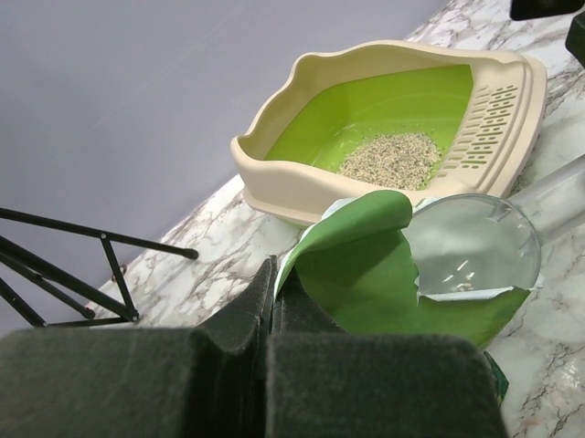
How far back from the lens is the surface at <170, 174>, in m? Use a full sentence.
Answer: Along the camera's viewing axis, the surface at <170, 174> is 0.707 metres out.
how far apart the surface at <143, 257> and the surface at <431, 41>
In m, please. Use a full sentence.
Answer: The distance from the surface at <143, 257> to the surface at <431, 41> is 0.720 metres.
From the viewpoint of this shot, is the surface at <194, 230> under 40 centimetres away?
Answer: No.
